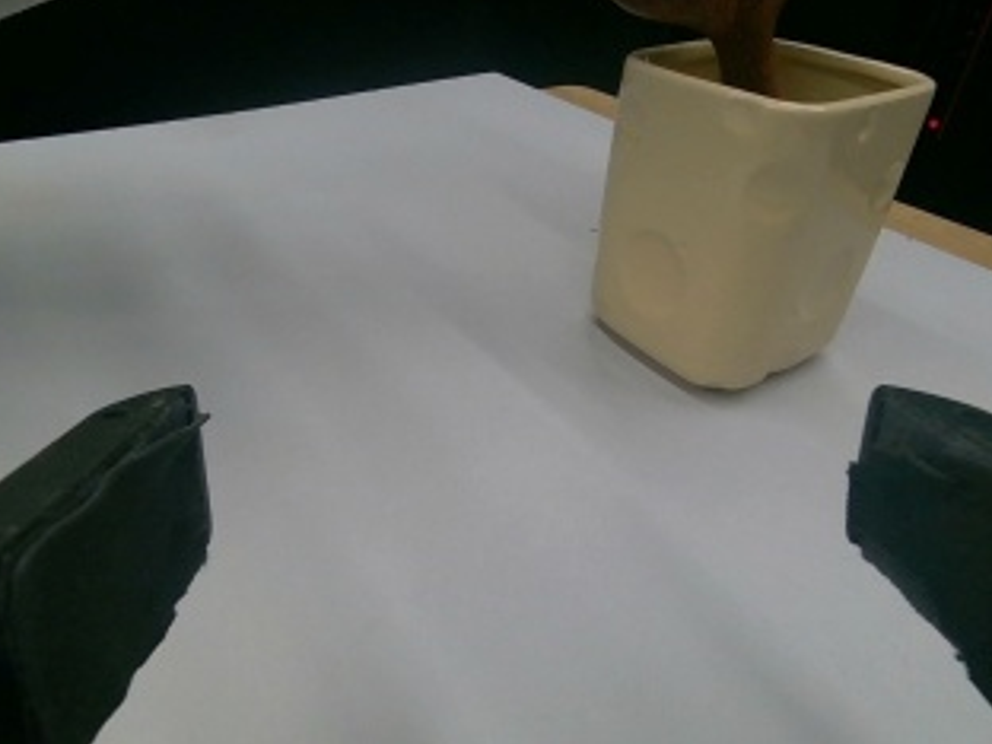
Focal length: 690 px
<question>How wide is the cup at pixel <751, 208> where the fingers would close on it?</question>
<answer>9.9 centimetres</answer>
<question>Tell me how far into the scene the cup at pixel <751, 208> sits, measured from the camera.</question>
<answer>21.4 centimetres</answer>
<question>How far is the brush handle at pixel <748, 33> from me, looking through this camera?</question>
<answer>23.1 centimetres</answer>
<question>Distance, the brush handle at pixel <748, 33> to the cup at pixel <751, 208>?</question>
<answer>6.6 centimetres</answer>
